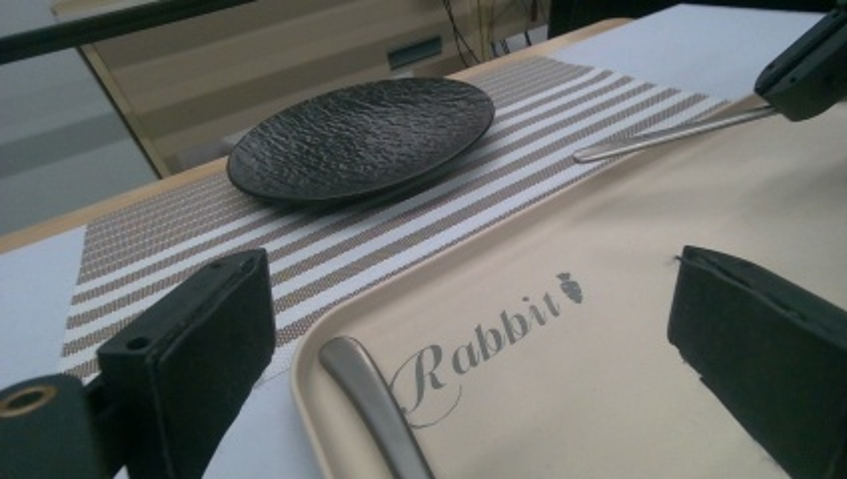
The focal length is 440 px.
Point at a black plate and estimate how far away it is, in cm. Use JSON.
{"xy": [360, 140], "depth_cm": 35.0}
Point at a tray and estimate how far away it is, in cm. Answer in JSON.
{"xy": [600, 380], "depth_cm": 16.0}
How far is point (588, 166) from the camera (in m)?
0.280
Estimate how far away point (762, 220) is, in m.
0.212
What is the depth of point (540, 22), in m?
1.688
